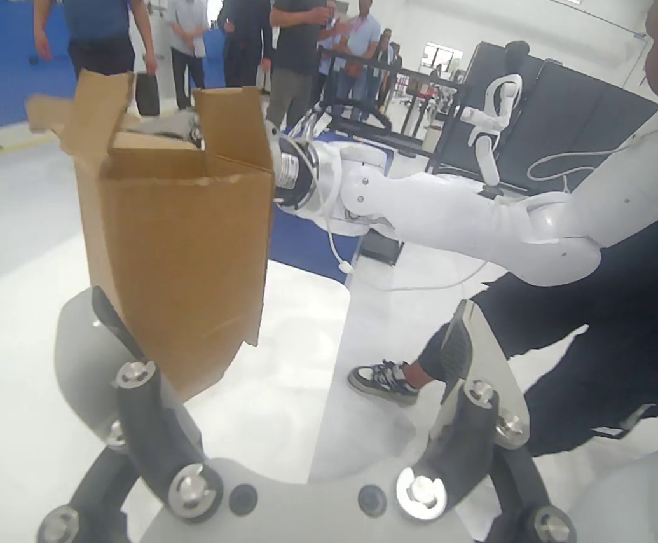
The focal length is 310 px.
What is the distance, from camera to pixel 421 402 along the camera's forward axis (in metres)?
1.28

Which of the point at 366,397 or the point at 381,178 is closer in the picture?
the point at 381,178

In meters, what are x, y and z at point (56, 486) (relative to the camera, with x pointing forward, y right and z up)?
(0.275, -0.289, -0.228)

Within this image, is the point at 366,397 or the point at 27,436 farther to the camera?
the point at 366,397

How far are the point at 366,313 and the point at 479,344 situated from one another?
1.61 metres

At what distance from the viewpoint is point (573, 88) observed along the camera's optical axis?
347.7cm

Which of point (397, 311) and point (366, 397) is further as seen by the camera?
point (397, 311)

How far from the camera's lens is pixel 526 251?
0.38 meters

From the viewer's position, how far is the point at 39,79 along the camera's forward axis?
246.8 cm

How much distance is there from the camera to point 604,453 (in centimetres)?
128.0

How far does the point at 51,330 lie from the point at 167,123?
0.42m

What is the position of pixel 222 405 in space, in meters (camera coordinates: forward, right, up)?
(0.397, -0.146, -0.184)

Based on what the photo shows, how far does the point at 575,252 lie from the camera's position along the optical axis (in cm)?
36.8

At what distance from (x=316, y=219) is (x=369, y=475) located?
306mm

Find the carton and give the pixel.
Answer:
(176,233)

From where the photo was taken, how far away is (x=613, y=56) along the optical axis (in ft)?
15.11

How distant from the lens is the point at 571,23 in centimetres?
462.5

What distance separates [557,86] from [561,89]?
5.8 centimetres
